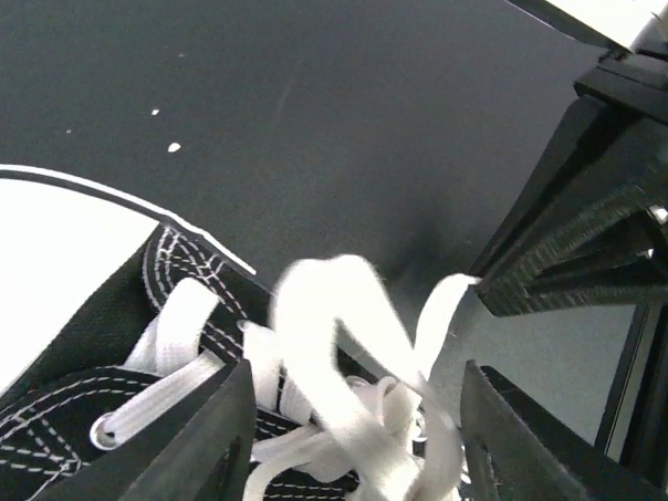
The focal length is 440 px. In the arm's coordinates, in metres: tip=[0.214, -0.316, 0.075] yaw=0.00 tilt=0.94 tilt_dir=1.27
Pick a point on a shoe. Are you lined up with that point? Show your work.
Shoe: at (134, 374)
Where the gripper would land if it went straight down: (353, 390)
Error right in the picture ≈ -0.047 m
Error up in the picture ≈ 0.004 m
Picture right, in the arm's axes = (cos(yaw), sin(yaw)) = (cos(0.00), sin(0.00)) = (1.000, 0.000)
Picture up, in the arm's axes = (-sin(yaw), cos(yaw)) = (0.000, 1.000)
Move = error right × picture right + error up × picture up = -0.047 × (1.000, 0.000) + 0.004 × (0.000, 1.000) = (-0.047, 0.004) m
Target = tip + move = (0.214, -0.316) + (-0.047, 0.004) = (0.167, -0.312) m
Length of the move = √((-0.047)² + 0.004²) = 0.047 m
Lined up (within 0.02 m)? 0.047 ≥ 0.02, so no
